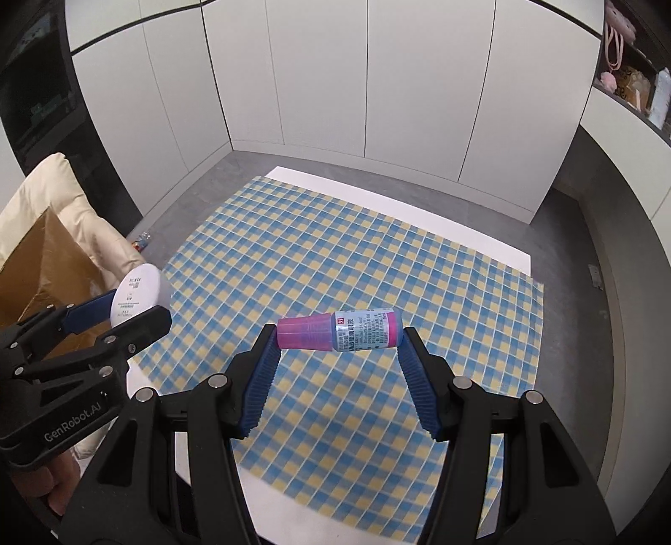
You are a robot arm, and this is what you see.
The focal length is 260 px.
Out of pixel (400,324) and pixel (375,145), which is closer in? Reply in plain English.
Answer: Of pixel (400,324) and pixel (375,145), nearest the camera position is pixel (400,324).
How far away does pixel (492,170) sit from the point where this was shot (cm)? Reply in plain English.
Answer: The camera sees pixel (492,170) at a depth of 94.2 cm.
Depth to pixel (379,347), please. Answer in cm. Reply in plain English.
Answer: The camera sees pixel (379,347) at a depth of 11.5 cm.
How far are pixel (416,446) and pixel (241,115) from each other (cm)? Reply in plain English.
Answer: Measured point to point, pixel (416,446) and pixel (241,115) are 163.8 cm apart.
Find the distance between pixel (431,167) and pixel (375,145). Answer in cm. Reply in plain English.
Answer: Straight-line distance, pixel (431,167) to pixel (375,145): 28.9 cm.
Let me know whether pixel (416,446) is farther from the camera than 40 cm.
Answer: No
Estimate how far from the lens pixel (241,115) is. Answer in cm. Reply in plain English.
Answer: As far as I can tell, pixel (241,115) is 124.8 cm from the camera.
